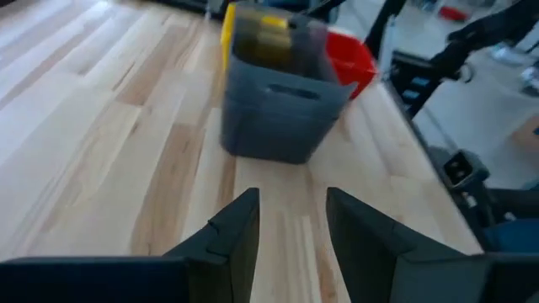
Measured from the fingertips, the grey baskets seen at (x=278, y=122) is 20.7 cm away.
